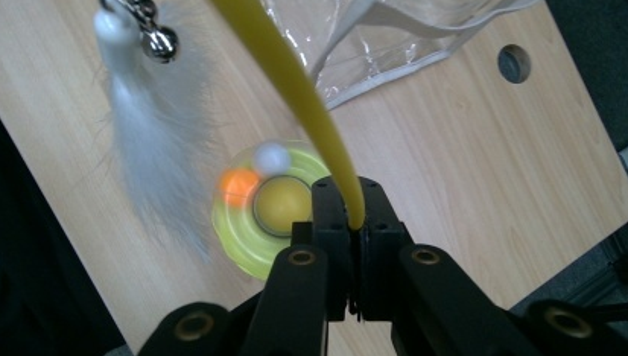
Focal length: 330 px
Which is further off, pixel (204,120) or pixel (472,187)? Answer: Pixel (472,187)
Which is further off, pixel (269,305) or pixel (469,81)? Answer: Pixel (469,81)
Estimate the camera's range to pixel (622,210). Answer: 42.8 cm
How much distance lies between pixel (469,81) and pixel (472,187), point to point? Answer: 12.7 cm
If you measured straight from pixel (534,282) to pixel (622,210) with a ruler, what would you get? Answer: 16.6 cm
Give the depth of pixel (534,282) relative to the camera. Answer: 39.3 cm
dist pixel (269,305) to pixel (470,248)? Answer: 37.4 cm
